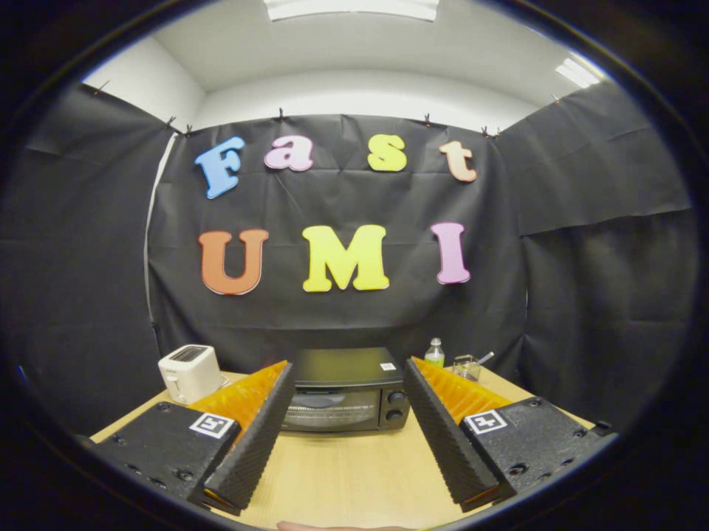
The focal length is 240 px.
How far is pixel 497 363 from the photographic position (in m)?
0.929

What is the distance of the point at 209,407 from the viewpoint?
7.1 cm

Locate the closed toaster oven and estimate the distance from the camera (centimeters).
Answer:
(346, 389), 39.6 centimeters

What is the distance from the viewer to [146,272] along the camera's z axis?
82.4cm

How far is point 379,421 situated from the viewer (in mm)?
404

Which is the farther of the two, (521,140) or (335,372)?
(521,140)

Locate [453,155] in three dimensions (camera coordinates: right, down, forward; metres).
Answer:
(0.556, -0.709, 1.147)

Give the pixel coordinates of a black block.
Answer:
[169,449]

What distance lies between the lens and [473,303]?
3.243 ft

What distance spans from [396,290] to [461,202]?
0.605 m

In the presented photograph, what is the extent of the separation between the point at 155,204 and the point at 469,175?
1.649 meters

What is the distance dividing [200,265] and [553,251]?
1586mm

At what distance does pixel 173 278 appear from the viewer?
85.3 cm

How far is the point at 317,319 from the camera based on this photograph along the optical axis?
2.953 ft

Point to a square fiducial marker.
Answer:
(213,425)

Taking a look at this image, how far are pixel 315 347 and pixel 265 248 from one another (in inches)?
19.85

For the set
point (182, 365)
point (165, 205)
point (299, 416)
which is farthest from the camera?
point (165, 205)

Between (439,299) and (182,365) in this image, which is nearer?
(182,365)

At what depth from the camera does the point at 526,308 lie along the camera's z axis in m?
0.966

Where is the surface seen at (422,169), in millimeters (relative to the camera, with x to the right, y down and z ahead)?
(353, -572, 1126)
